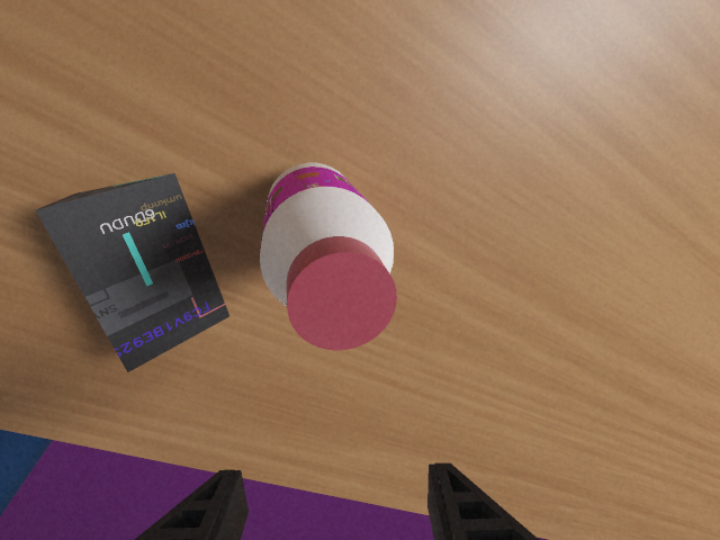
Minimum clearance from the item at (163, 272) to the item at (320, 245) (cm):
4
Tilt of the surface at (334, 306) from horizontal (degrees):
0
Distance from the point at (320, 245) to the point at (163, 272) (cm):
12
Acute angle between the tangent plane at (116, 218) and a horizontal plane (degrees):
35
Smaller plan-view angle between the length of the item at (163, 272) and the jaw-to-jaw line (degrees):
82
